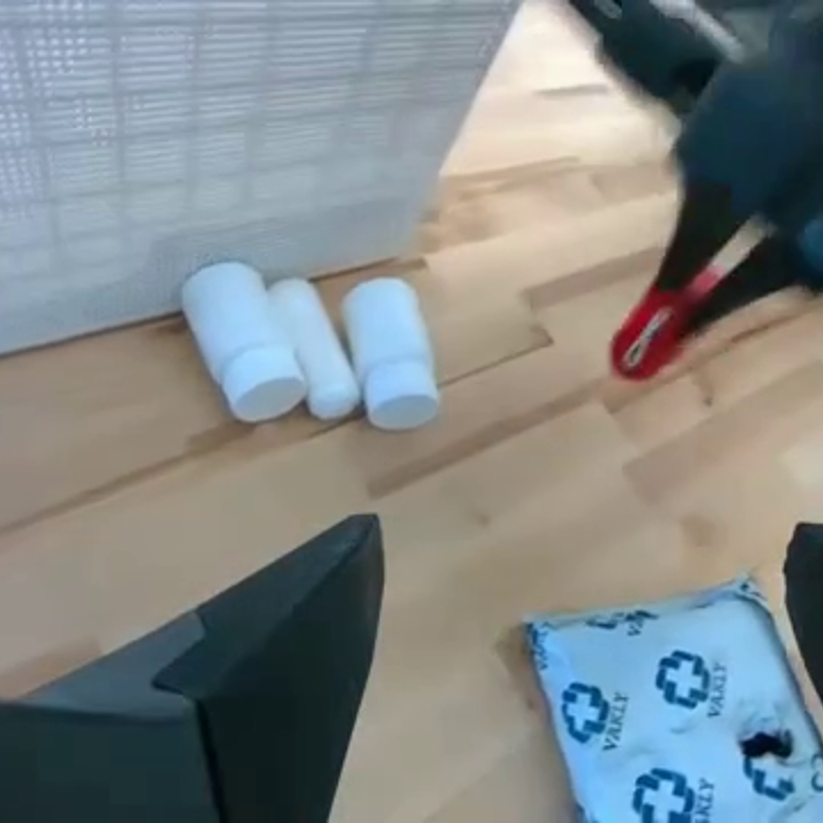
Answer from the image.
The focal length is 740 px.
end effector to the white bottle at column 245, row 344 axial ... 24 centimetres
gap fingertips the white roll at column 291, row 293 ... 31 centimetres
side shift to align with the white bottle at column 245, row 344 ... Left by 14 centimetres
